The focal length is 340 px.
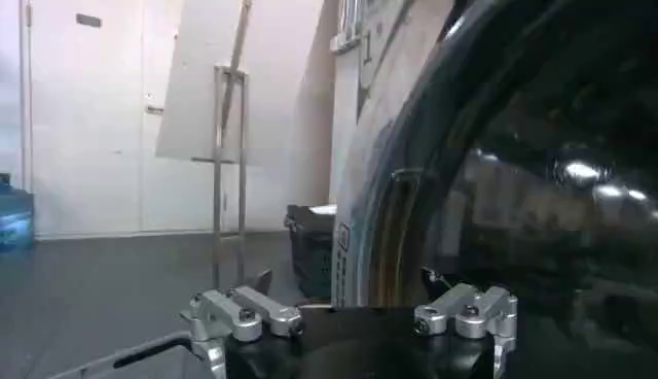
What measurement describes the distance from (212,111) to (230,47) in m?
0.268

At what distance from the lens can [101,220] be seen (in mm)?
2777

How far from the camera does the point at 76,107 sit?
8.653 ft

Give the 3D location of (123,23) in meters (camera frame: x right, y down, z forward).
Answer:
(-1.706, -1.406, 2.744)

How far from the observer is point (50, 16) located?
2522 millimetres

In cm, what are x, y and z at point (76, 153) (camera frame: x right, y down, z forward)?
(-202.4, -33.2, 265.8)

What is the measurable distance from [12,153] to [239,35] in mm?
2261

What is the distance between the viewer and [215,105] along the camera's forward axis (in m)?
1.388

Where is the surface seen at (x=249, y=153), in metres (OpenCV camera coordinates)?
(-0.380, -0.191, 1.543)

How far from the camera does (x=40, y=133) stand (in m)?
2.541

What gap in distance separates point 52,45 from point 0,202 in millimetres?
1210

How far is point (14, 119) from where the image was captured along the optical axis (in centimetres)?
245.9

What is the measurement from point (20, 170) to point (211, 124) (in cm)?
212.2

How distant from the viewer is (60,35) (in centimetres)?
255.4

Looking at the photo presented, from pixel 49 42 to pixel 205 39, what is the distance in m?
2.121

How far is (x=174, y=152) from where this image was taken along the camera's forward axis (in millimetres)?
1345

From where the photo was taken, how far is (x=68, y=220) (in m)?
2.667

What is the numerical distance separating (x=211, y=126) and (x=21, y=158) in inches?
82.87
